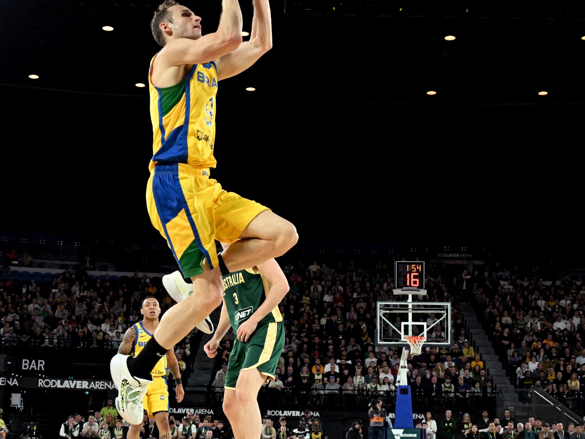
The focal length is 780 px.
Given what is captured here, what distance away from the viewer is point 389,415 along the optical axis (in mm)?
19223

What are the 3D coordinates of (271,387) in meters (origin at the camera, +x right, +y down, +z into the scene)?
(-0.54, 4.25, 19.71)

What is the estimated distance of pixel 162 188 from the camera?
4.31 m

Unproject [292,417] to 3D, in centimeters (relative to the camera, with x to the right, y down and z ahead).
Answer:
(-1, 499, 1966)

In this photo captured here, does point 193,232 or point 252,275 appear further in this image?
point 252,275

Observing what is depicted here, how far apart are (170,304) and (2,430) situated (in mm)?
8473

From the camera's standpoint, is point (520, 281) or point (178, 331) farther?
point (520, 281)

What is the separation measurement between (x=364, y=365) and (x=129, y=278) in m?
8.56

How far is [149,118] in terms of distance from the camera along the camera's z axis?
22.7 m

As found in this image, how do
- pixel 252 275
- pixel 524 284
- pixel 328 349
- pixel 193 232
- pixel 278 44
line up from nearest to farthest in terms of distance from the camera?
pixel 193 232
pixel 252 275
pixel 278 44
pixel 328 349
pixel 524 284

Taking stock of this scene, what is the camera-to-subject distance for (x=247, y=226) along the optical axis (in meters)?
4.42

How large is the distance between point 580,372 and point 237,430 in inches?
718

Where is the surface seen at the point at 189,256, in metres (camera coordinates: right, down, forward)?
(-0.57, 0.20, 4.25)

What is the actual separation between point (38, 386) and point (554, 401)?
13150 millimetres

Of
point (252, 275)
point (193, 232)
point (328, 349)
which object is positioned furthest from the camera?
point (328, 349)

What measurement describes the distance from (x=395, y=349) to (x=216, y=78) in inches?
775

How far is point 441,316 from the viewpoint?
2049 centimetres

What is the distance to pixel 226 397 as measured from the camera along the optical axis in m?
5.57

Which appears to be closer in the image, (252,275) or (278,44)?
(252,275)

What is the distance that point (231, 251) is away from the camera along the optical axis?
14.9 ft

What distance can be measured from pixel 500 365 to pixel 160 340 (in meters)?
20.8

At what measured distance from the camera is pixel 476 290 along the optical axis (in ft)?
86.2

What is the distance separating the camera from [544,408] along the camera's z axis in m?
19.6
